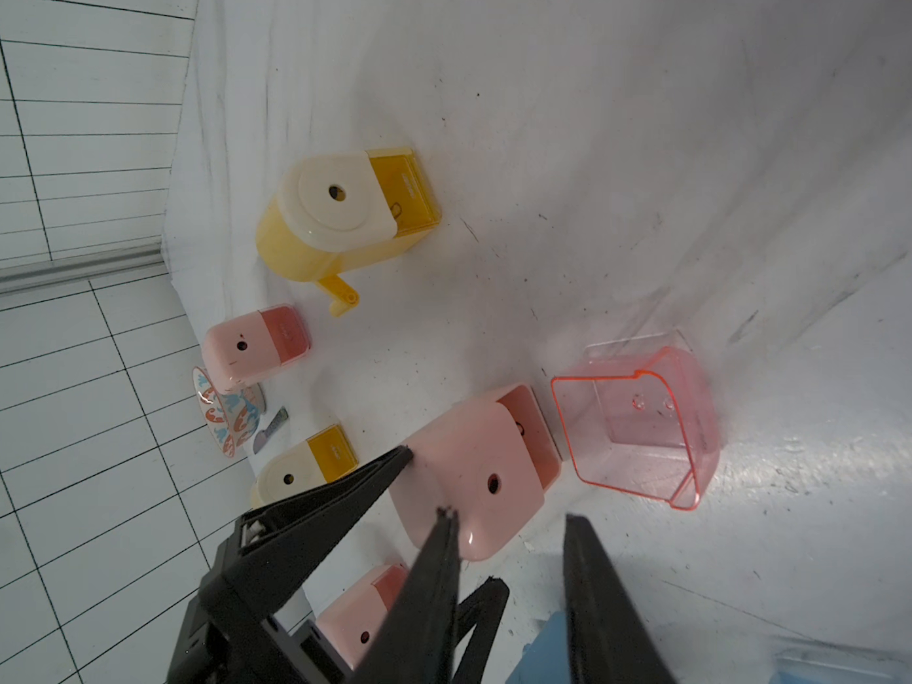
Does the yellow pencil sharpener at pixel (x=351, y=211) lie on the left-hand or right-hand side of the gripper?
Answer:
left
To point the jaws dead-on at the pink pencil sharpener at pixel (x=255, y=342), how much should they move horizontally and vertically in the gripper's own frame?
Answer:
left 9.6 inches; down 5.3 inches
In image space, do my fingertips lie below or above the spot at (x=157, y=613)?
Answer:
above
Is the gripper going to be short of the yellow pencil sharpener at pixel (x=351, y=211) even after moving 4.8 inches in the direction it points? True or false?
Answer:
true
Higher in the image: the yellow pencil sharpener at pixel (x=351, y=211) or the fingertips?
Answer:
the yellow pencil sharpener at pixel (x=351, y=211)
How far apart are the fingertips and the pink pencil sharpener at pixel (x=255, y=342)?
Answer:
approx. 15.7 inches
